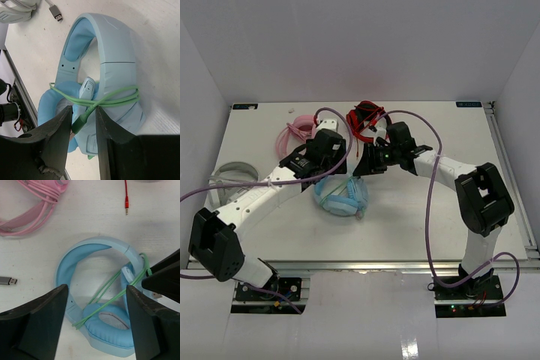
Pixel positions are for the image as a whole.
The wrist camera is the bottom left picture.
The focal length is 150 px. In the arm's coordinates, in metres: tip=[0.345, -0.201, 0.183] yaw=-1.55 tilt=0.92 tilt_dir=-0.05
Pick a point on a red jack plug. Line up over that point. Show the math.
Red jack plug: at (126, 204)
Spot straight below the gripper: (93, 281)
Gap right in the image ~ 0.070 m
Gap up in the image ~ 0.163 m
Image right, in the arm's axes = (cos(yaw), sin(yaw)) = (cos(-1.55), sin(-1.55)) = (0.021, -1.000)
Image up, in the arm's axes = (-sin(yaw), cos(yaw)) = (1.000, 0.021)
Move = gap right * image right + gap up * image up = 0.070 * (0.021, -1.000) + 0.163 * (1.000, 0.021) = (0.164, -0.067) m
New position = tip + move = (0.345, -0.201) + (0.164, -0.067) = (0.509, -0.268) m
Distance to move = sqrt(0.164**2 + (-0.067)**2) = 0.177 m
Already lined up (within 0.02 m)? 0.177 >= 0.02, so no
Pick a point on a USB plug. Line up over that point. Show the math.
USB plug: at (3, 280)
Spot straight below the gripper: (93, 281)
Gap right in the image ~ -0.181 m
Gap up in the image ~ 0.002 m
Image right, in the arm's axes = (cos(yaw), sin(yaw)) = (cos(-1.55), sin(-1.55)) = (0.021, -1.000)
Image up, in the arm's axes = (-sin(yaw), cos(yaw)) = (1.000, 0.021)
Move = gap right * image right + gap up * image up = -0.181 * (0.021, -1.000) + 0.002 * (1.000, 0.021) = (-0.002, 0.181) m
New position = tip + move = (0.345, -0.201) + (-0.002, 0.181) = (0.343, -0.020) m
Distance to move = sqrt((-0.002)**2 + 0.181**2) = 0.181 m
Already lined up (within 0.02 m)? 0.181 >= 0.02, so no
